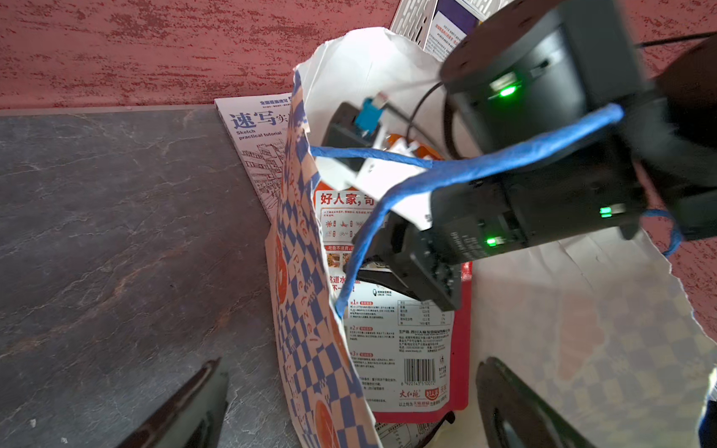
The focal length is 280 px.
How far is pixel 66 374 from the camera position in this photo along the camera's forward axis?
25.6 cm

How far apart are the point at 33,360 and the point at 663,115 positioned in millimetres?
469

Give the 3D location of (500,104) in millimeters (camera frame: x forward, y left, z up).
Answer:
(131, -66, 52)

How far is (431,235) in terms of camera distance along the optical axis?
0.21 metres

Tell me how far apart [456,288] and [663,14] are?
27.38 inches

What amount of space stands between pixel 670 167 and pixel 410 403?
0.26m

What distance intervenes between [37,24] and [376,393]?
56.6 centimetres

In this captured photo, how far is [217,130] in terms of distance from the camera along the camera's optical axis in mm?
468

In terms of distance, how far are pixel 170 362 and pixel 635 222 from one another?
1.264 ft

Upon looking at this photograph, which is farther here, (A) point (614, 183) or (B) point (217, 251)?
(B) point (217, 251)

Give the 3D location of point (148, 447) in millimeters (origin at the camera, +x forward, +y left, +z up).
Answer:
(63, 46, -45)

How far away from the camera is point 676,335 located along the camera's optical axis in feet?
0.59

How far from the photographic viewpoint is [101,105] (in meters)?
0.44

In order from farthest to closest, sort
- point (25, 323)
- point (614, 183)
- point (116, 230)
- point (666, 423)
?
point (116, 230) > point (25, 323) > point (666, 423) > point (614, 183)

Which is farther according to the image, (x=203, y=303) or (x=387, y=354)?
(x=203, y=303)

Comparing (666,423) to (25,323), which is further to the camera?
(25,323)

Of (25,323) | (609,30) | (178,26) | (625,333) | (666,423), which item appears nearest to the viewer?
(609,30)

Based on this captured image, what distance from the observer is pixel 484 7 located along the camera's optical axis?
56.3 centimetres

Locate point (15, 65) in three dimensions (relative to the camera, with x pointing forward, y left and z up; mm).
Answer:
(351, 446, 193)

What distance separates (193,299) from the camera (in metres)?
0.32

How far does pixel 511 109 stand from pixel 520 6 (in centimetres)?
5.0

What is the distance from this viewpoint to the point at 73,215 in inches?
12.75

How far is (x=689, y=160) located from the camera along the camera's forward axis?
0.400ft
